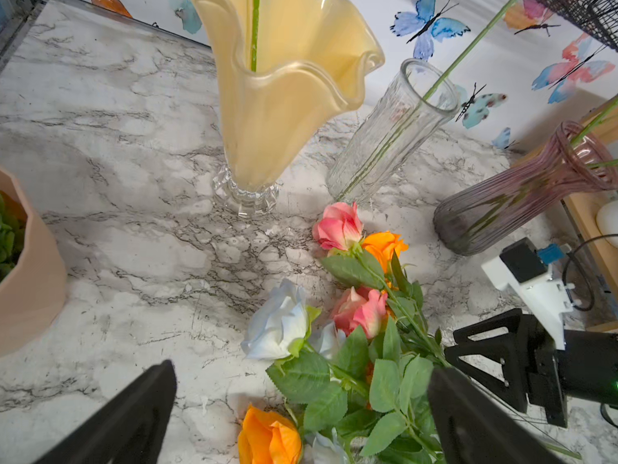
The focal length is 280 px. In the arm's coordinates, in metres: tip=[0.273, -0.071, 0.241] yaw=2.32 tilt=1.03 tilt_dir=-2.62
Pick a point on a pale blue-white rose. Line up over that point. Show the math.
Pale blue-white rose: pixel (279, 321)
Spot straight below the gripper: (221, 386)
Gap right in the picture ≈ 0.030 m
Gap up in the picture ≈ 0.044 m
Picture right, in the arm's axes = (cos(yaw), sin(yaw)) = (cos(2.32), sin(2.32)) = (-0.681, 0.732)
Picture up, in the arm's axes = (-sin(yaw), cos(yaw)) = (-0.732, -0.681)
Move = gap right · picture right + gap up · picture up = 0.030 · (-0.681, 0.732) + 0.044 · (-0.732, -0.681) = (-0.053, -0.008) m
New position = tip + move = (0.273, -0.071) + (-0.053, -0.008) = (0.220, -0.079) m
Distance to move = √((-0.053)² + (-0.008)²) = 0.054 m
Lined up to begin with (within 0.02 m)? 0.054 ≥ 0.02, so no
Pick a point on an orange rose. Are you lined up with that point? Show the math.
Orange rose: pixel (268, 439)
Spot straight below the gripper: (221, 386)
Gap right in the picture ≈ 0.040 m
Gap up in the picture ≈ -0.039 m
Picture right, in the arm's axes = (cos(yaw), sin(yaw)) = (cos(2.32), sin(2.32)) = (-0.681, 0.732)
Picture up, in the arm's axes = (-sin(yaw), cos(yaw)) = (-0.732, -0.681)
Move = gap right · picture right + gap up · picture up = 0.040 · (-0.681, 0.732) + (-0.039) · (-0.732, -0.681) = (0.001, 0.056) m
New position = tip + move = (0.273, -0.071) + (0.001, 0.056) = (0.274, -0.015) m
Distance to move = √(0.001² + 0.056²) = 0.056 m
Lined up (within 0.02 m)? 0.056 ≥ 0.02, so no
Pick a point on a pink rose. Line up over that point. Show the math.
Pink rose: pixel (339, 227)
Spot straight below the gripper: (221, 386)
Gap right in the picture ≈ 0.110 m
Gap up in the picture ≈ 0.157 m
Picture right, in the arm's axes = (cos(yaw), sin(yaw)) = (cos(2.32), sin(2.32)) = (-0.681, 0.732)
Picture up, in the arm's axes = (-sin(yaw), cos(yaw)) = (-0.732, -0.681)
Move = gap right · picture right + gap up · picture up = 0.110 · (-0.681, 0.732) + 0.157 · (-0.732, -0.681) = (-0.190, -0.026) m
New position = tip + move = (0.273, -0.071) + (-0.190, -0.026) = (0.083, -0.097) m
Distance to move = √((-0.190)² + (-0.026)²) = 0.192 m
Lined up to begin with (within 0.02 m)? 0.192 ≥ 0.02, so no
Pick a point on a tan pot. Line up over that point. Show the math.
Tan pot: pixel (18, 311)
Spot straight below the gripper: (221, 386)
Gap right in the picture ≈ -0.157 m
Gap up in the picture ≈ 0.042 m
Picture right, in the arm's axes = (cos(yaw), sin(yaw)) = (cos(2.32), sin(2.32)) = (-0.681, 0.732)
Picture up, in the arm's axes = (-sin(yaw), cos(yaw)) = (-0.732, -0.681)
Move = gap right · picture right + gap up · picture up = -0.157 · (-0.681, 0.732) + 0.042 · (-0.732, -0.681) = (0.076, -0.144) m
New position = tip + move = (0.273, -0.071) + (0.076, -0.144) = (0.349, -0.215) m
Distance to move = √(0.076² + (-0.144)²) = 0.163 m
Lined up to begin with (within 0.02 m)? 0.163 ≥ 0.02, so no
